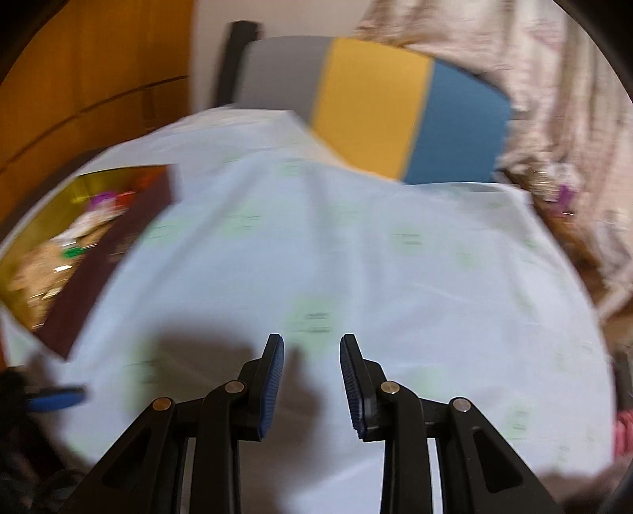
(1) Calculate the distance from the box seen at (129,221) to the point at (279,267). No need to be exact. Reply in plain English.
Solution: The straight-line distance between the box seen at (129,221) and the point at (279,267) is 18 centimeters.
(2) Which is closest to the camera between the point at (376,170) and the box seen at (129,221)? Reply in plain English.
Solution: Out of the point at (376,170) and the box seen at (129,221), closest to the camera is the box seen at (129,221).
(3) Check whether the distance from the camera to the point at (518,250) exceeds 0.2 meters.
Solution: yes
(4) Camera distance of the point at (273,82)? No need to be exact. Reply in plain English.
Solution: The point at (273,82) is at a depth of 74 centimeters.
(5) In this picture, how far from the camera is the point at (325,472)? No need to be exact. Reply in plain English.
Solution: The estimated depth of the point at (325,472) from the camera is 13 centimeters.
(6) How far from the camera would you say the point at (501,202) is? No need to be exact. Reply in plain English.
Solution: From the viewpoint of this photo, the point at (501,202) is 60 centimeters away.
